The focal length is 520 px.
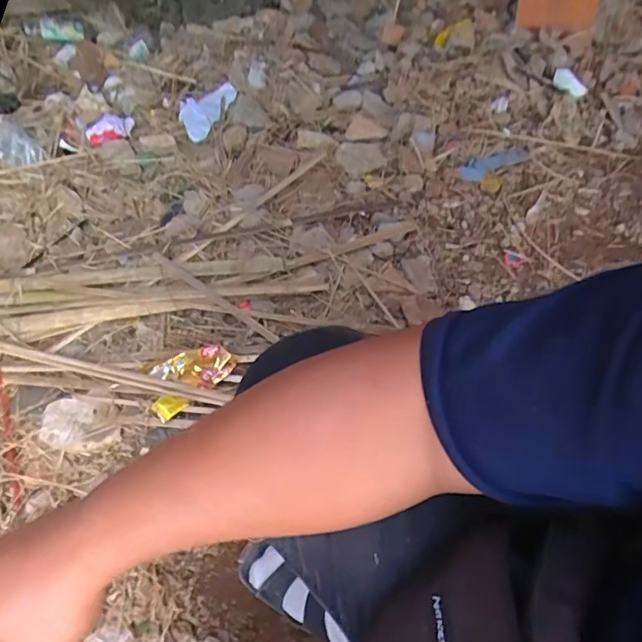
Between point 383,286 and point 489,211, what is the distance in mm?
314

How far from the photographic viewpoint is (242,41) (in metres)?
1.409

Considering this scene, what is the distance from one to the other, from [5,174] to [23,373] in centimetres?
49.3

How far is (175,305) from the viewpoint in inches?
34.44

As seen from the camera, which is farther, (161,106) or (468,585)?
(161,106)

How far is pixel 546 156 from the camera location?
1149 millimetres

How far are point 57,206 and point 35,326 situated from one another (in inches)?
12.26

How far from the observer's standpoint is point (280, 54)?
1.292m

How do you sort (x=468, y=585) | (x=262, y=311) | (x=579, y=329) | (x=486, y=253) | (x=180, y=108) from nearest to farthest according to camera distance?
(x=579, y=329) → (x=468, y=585) → (x=262, y=311) → (x=486, y=253) → (x=180, y=108)

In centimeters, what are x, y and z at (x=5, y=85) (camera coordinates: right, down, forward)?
(-75.9, -56.7, 125.1)

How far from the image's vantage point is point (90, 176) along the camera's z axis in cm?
107.2

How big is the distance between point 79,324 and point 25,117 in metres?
0.616

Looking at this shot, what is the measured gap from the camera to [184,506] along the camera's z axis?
0.985 ft

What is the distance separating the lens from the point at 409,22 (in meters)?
1.645

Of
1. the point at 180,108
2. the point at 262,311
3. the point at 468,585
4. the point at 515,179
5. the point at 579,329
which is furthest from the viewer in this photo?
the point at 180,108

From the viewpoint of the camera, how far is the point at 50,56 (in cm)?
129.4

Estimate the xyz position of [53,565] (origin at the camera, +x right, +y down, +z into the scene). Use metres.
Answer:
(-0.157, 0.143, 0.304)

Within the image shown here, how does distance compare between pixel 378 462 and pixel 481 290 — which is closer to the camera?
pixel 378 462

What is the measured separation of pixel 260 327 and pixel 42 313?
14.02 inches

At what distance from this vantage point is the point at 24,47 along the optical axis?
132.3cm

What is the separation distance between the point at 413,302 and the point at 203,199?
461 mm

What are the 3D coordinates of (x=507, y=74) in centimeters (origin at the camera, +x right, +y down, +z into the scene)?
(45.9, -60.6, 127.7)
